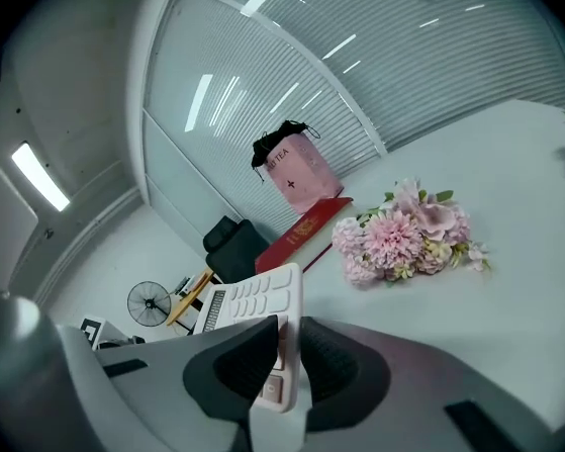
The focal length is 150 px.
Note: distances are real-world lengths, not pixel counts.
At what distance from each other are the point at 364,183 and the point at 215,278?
189.8 centimetres

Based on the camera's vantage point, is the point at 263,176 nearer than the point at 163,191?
Yes

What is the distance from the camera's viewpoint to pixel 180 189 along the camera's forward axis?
5.162 ft

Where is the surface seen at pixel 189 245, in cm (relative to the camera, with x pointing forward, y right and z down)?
(279.6, -187.4, 35.6)

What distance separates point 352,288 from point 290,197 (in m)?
0.495

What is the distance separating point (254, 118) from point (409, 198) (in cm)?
86.5

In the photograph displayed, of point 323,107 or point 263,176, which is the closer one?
point 323,107

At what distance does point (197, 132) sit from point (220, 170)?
0.328 metres

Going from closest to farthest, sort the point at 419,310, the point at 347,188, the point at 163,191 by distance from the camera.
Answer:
the point at 419,310
the point at 347,188
the point at 163,191

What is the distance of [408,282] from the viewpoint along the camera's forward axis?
0.458 ft

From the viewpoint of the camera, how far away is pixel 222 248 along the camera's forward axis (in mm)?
1226

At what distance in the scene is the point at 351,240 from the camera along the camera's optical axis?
6.04 inches

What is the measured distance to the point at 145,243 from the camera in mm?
2464

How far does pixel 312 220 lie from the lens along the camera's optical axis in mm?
375

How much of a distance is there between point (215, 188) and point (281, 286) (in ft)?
4.344

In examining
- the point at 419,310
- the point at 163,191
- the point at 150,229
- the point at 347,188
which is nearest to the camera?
the point at 419,310

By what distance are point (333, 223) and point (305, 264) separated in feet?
0.343

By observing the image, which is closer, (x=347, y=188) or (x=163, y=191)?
(x=347, y=188)

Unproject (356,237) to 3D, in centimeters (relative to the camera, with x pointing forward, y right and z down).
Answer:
(15.0, 7.8, 1.1)

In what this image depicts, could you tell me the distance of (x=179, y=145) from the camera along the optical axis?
3.668 feet

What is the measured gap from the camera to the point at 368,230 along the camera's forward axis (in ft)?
0.472

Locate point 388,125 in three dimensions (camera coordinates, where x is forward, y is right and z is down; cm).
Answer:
(48.5, 41.6, -41.2)

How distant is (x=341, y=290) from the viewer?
0.684 feet
